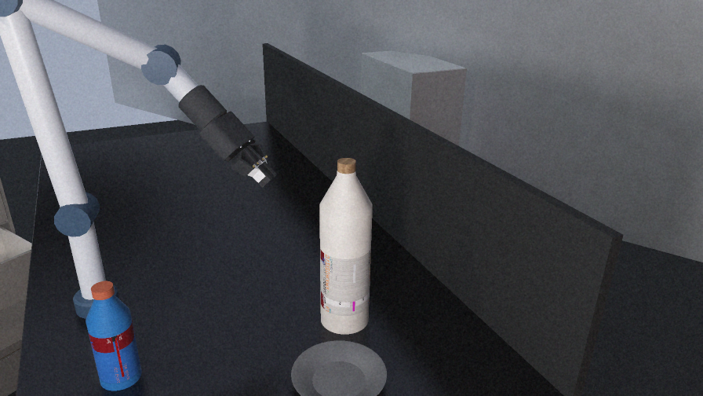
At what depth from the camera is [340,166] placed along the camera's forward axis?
2.857ft

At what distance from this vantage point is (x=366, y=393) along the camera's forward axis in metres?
0.833

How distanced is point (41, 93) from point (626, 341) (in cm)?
236.8

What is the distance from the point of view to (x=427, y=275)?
1.148 m

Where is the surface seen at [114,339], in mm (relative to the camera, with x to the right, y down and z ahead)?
(-348, 208, 808)

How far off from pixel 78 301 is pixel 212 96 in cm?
44.2

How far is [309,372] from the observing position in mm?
875

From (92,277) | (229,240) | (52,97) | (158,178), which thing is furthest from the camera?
(158,178)

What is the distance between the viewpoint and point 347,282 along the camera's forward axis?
92.6cm

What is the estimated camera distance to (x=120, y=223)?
4.373 ft

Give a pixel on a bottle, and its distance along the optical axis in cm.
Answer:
(345, 252), 90.1 cm

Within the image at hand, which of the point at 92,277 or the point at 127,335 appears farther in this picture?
the point at 92,277

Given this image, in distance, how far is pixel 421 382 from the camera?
87.0 centimetres

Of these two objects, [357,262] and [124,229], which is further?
[124,229]

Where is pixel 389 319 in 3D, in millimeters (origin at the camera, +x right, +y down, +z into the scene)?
(70, 223, 1013)

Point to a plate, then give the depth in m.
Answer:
(339, 370), 0.886 m

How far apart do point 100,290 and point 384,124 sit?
0.687 m

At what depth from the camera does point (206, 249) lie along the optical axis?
1229 mm

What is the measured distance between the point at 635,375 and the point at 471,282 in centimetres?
154.7
